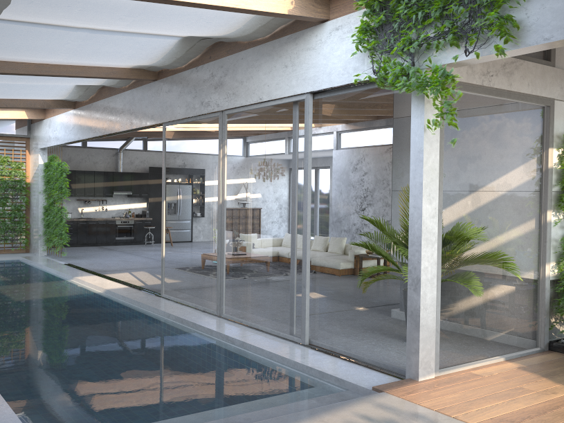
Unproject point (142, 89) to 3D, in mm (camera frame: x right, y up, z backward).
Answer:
(-2336, 2035, -10187)

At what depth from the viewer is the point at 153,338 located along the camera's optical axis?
7.10 meters

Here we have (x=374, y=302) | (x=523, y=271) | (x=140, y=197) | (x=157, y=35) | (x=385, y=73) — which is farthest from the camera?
(x=140, y=197)

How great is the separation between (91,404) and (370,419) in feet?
7.21

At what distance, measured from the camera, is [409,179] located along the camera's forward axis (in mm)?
5583

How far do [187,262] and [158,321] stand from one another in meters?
1.13

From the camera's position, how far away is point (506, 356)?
6165 mm

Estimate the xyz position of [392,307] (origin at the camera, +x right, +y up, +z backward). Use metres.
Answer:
(1.03, -0.89, -5.76)

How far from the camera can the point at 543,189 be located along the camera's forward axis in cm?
652

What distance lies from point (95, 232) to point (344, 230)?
45.0 ft

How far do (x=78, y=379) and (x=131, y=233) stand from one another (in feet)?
45.8

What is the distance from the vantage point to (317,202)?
6640 mm

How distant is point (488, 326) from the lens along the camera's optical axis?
19.8 ft

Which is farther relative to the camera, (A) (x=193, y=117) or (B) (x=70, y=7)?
(A) (x=193, y=117)

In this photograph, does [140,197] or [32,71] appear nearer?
[32,71]

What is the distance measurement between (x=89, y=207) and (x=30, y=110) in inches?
184

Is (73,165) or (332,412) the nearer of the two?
(332,412)

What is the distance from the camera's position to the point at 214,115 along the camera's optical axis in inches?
324

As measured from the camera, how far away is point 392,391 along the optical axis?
508 cm

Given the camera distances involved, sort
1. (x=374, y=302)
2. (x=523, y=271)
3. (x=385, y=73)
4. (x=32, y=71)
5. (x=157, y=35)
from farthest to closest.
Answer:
(x=32, y=71) → (x=157, y=35) → (x=523, y=271) → (x=374, y=302) → (x=385, y=73)

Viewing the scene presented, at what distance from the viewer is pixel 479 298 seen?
5.94 m

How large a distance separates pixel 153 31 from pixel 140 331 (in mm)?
3574

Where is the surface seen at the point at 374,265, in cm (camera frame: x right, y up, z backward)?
(89, -52, -595)
